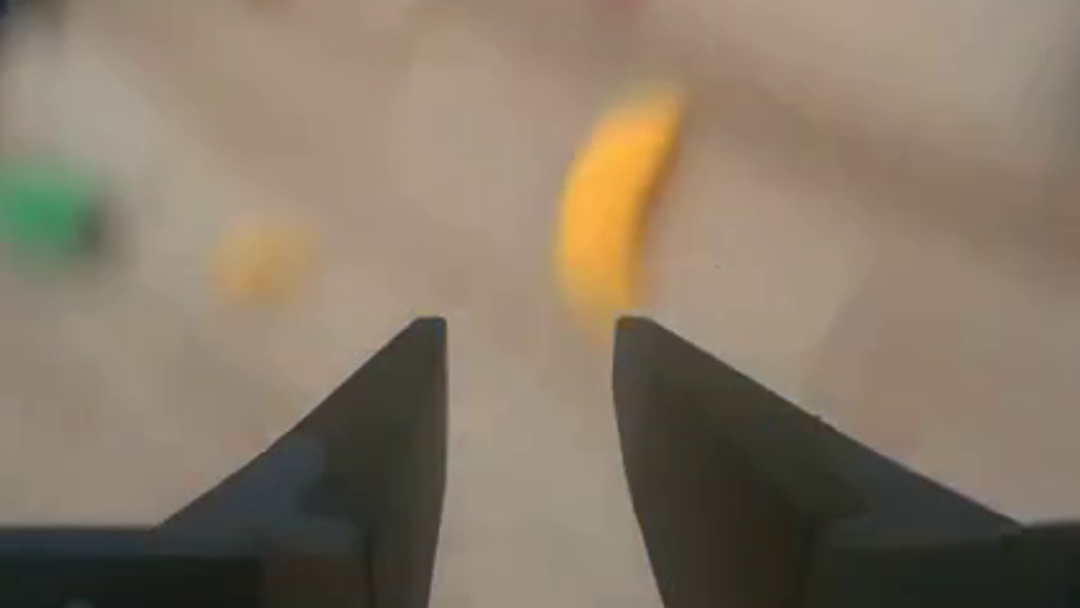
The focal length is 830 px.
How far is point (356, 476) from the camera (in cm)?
6.3
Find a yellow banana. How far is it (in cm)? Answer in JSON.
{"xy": [614, 174], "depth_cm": 35.2}
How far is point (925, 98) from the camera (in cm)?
33.4
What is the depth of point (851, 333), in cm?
32.1
